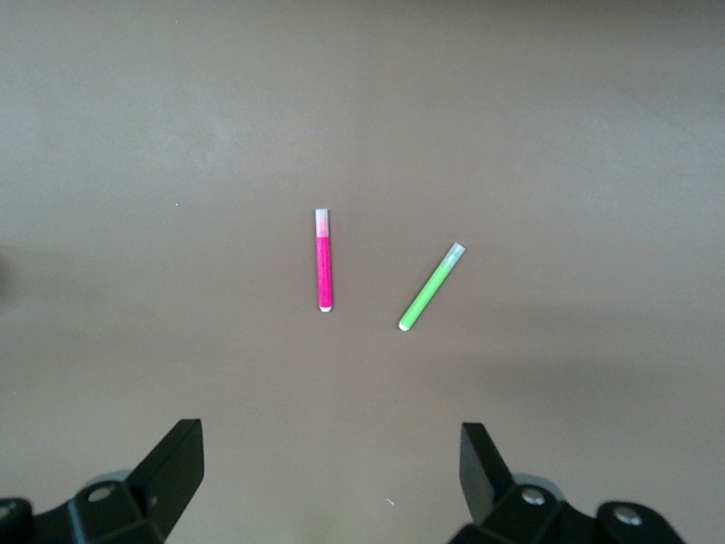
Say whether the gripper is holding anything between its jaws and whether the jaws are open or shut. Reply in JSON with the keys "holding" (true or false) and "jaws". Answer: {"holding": false, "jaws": "open"}
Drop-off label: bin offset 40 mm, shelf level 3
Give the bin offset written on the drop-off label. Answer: 40 mm
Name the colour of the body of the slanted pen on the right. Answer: Bright green
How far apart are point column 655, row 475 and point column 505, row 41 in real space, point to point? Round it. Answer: roughly 61 centimeters
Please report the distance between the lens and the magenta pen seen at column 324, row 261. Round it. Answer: roughly 57 centimeters
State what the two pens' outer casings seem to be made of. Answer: Plastic
